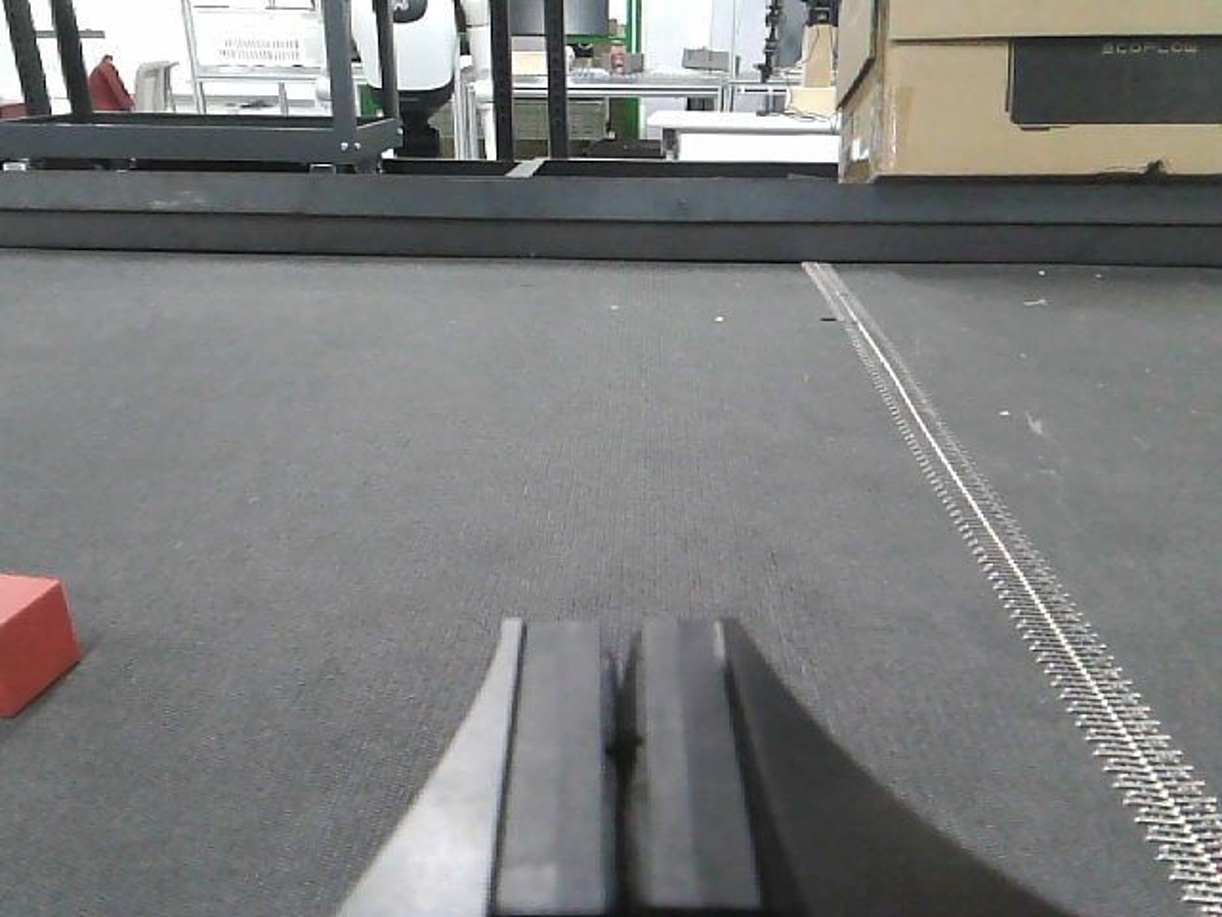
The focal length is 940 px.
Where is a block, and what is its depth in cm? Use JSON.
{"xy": [33, 640], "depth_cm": 32.6}
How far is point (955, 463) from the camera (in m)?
0.507
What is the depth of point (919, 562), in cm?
41.4
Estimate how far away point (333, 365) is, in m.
0.656
